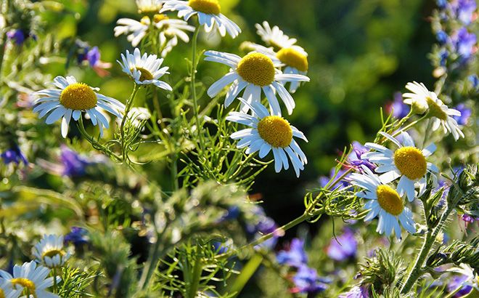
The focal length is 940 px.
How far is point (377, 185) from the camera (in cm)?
35.4
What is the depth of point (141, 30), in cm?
41.7
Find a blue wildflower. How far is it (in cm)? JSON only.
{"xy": [308, 281], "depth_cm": 46.7}
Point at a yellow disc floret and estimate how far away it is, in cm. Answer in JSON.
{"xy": [78, 97], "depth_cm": 35.5}
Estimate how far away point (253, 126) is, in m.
0.359
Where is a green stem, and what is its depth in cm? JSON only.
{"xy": [194, 86], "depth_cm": 37.9}
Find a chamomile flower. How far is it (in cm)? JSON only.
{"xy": [253, 80], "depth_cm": 37.7}
